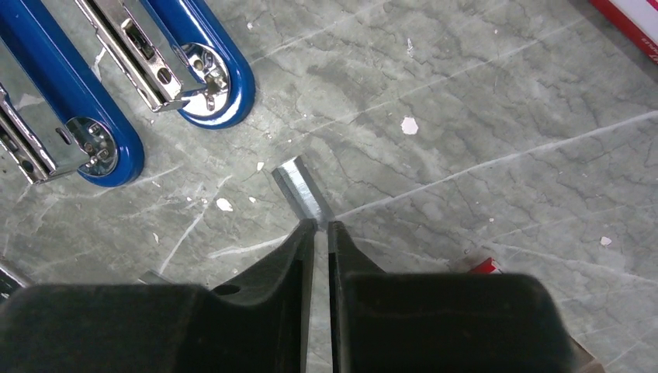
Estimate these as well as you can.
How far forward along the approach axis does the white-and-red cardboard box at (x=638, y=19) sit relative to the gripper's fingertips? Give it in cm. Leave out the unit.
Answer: 2.8
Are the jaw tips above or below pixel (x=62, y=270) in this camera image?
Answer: above
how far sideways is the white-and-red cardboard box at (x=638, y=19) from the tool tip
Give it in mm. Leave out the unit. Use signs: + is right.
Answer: 103
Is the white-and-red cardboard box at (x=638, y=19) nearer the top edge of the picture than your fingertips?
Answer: yes
